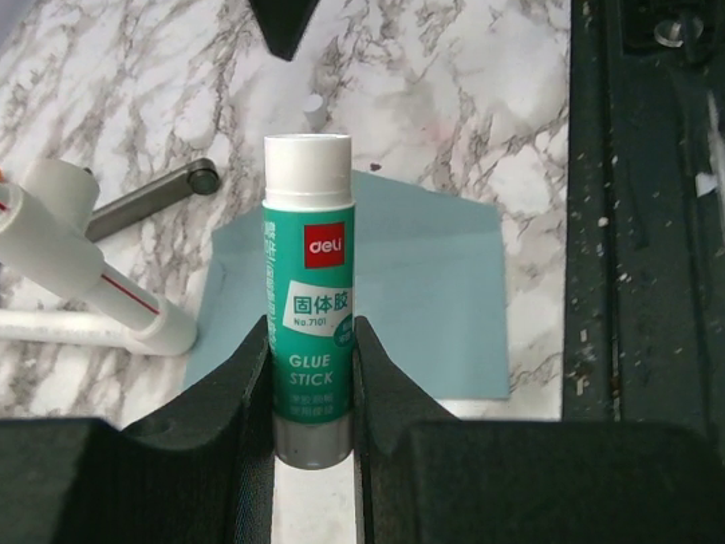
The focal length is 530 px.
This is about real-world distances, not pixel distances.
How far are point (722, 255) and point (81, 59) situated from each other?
667mm

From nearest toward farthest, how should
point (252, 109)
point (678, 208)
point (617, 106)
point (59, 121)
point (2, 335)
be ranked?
point (678, 208) → point (617, 106) → point (2, 335) → point (252, 109) → point (59, 121)

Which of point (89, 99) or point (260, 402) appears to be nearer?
point (260, 402)

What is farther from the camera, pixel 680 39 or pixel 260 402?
pixel 680 39

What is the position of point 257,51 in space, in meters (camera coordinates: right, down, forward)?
(-0.105, -0.222, 0.519)

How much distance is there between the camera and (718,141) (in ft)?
1.123

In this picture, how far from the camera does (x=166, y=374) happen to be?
37.5 centimetres

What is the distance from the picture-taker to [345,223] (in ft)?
0.346

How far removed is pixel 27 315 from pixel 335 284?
389mm

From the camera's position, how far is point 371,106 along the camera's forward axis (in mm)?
442

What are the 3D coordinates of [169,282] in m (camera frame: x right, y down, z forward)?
(-0.154, 0.008, 0.413)

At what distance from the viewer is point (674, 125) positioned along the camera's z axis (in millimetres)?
360

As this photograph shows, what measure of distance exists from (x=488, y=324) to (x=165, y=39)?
0.486m

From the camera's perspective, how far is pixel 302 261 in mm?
104

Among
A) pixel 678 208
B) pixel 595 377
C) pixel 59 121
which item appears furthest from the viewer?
pixel 59 121

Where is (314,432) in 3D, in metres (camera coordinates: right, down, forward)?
(-0.010, 0.032, 0.104)

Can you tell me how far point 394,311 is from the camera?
13.81 inches

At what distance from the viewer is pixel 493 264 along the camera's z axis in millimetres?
347

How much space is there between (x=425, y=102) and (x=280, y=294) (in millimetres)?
357

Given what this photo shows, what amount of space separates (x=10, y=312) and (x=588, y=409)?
425 mm

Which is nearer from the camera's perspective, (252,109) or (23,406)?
(23,406)

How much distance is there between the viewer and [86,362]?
1.309 ft

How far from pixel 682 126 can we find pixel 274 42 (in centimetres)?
28.2
